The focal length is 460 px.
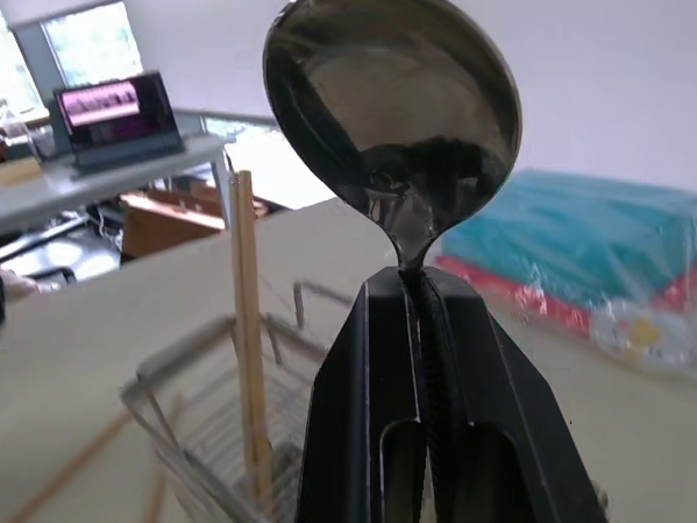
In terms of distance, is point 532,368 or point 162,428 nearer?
point 532,368

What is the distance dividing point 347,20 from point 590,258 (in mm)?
409

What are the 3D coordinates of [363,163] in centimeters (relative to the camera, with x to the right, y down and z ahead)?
(0.3, -2.1, 9.9)

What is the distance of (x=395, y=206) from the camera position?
0.10 m

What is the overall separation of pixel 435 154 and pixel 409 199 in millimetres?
11

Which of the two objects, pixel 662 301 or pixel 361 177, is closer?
pixel 361 177

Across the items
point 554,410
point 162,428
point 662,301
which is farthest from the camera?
point 662,301

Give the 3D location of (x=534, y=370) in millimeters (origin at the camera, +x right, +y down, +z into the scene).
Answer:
(27, 16, 67)

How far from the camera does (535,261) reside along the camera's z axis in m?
0.45

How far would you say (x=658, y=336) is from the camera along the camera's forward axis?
37.6 centimetres

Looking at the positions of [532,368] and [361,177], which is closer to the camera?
[532,368]

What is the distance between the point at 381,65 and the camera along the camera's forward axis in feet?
0.29

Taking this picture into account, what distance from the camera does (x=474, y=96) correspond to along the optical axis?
0.09 m

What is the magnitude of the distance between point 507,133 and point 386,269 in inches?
1.45

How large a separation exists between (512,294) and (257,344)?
296 mm

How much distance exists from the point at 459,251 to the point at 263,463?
0.33 meters

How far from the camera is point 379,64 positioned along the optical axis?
0.09 m

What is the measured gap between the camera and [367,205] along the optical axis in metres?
0.10

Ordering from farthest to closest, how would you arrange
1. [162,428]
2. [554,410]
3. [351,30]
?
[162,428]
[351,30]
[554,410]

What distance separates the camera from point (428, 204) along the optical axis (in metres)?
0.10

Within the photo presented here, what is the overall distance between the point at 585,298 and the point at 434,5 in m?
0.40

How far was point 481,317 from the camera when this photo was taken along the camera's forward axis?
75mm

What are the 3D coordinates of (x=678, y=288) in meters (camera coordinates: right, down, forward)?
(0.292, 0.024, 0.406)
